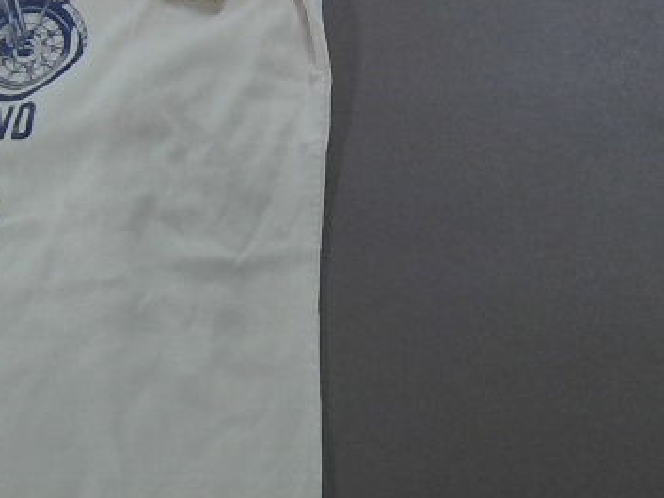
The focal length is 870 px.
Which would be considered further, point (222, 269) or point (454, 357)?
point (222, 269)

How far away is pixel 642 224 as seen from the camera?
316mm

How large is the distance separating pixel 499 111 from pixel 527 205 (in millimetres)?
41

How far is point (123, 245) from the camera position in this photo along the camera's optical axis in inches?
13.52

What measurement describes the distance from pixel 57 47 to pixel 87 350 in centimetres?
13.1

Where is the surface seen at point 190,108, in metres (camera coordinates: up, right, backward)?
(0.056, -0.056, -0.359)

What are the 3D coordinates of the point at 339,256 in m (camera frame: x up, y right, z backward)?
(-0.003, 0.003, -0.329)

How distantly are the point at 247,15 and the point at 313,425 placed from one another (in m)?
0.174

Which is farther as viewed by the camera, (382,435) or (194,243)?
(194,243)

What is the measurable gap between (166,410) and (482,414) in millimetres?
113

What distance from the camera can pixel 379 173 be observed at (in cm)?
33.8

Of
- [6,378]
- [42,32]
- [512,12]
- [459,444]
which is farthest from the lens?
[42,32]

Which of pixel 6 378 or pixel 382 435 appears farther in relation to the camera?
pixel 6 378

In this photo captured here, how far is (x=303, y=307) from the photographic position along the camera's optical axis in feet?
1.065

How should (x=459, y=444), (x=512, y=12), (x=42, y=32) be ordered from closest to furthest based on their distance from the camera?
(x=459, y=444), (x=512, y=12), (x=42, y=32)

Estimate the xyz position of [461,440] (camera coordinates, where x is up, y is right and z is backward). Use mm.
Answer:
(-67, 45, -300)

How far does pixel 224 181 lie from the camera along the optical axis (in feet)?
1.137

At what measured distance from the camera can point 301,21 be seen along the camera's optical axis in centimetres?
36.7

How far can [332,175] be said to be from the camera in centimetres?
34.1

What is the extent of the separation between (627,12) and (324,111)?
130 mm

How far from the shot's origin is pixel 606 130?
0.331 m

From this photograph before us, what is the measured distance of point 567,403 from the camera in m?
0.299

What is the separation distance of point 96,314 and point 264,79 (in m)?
0.113
